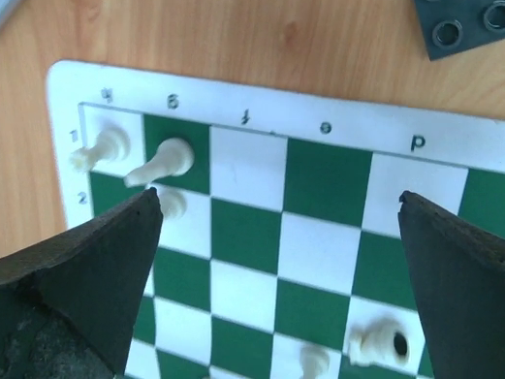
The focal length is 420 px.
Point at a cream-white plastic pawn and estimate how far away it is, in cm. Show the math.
Pixel: (111, 143)
Edge pixels: (70, 159), (128, 138)
Span in the image = √((128 - 70)² + (159 - 138)²) = 62 px
Actual span ≈ 2.9 cm
Depth = focal length × actual span / span in the image = 420 × 2.9 / 62 = 19.6 cm
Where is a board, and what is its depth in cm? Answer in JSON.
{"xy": [280, 269], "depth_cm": 20.7}
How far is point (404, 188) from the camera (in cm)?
17.3
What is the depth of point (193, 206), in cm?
21.2
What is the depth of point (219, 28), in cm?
17.7
